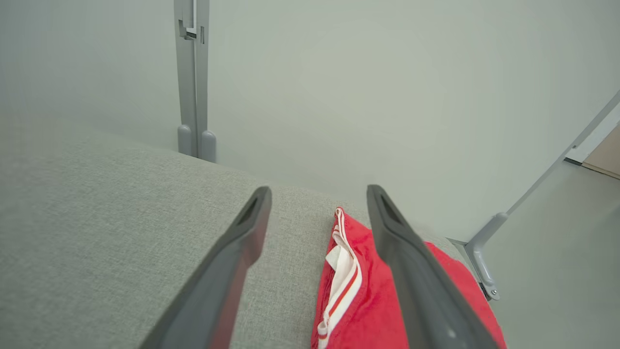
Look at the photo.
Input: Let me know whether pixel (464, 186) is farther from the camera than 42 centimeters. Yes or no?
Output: yes
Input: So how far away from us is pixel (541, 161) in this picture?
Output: 63.7 centimeters
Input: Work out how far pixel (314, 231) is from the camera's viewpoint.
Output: 31.0 centimeters
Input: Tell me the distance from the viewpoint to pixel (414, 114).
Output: 59.8 centimeters
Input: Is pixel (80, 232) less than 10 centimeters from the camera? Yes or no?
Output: no
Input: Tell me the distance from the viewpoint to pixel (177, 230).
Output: 25.4 centimeters
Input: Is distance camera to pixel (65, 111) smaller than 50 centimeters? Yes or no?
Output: no
